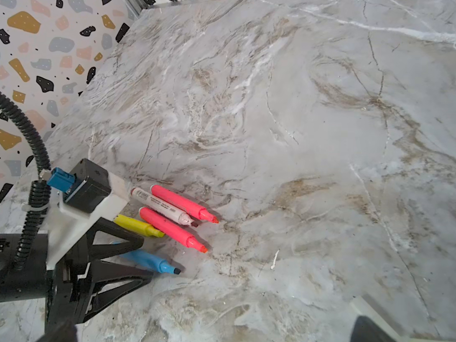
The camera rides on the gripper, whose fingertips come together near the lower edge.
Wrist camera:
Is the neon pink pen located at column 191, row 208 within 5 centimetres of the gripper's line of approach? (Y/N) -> N.
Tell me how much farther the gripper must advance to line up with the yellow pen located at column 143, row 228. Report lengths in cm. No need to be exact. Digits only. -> 23
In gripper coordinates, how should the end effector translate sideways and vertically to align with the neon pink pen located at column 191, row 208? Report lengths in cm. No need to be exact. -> left 2 / down 10
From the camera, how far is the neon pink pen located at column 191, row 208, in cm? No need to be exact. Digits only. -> 34
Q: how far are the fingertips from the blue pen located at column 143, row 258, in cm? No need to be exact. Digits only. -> 26
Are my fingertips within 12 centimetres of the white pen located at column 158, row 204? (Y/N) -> N.
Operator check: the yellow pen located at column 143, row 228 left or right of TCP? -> left
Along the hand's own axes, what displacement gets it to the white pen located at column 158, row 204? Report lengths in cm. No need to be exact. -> left 7 / down 11 / forward 25
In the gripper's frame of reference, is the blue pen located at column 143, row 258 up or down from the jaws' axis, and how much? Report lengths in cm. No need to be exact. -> down 15
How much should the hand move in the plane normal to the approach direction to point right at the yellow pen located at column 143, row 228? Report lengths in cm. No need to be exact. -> left 9 / down 14
